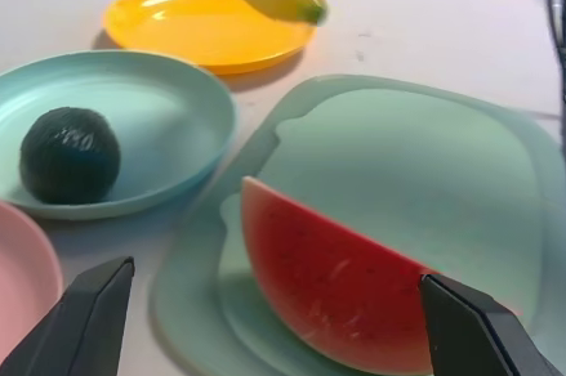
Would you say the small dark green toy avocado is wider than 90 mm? No
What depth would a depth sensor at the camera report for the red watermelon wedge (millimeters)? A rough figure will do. 210 mm
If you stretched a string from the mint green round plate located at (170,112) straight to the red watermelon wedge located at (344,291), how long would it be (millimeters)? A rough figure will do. 234 mm
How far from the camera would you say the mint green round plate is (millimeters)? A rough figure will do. 385 mm
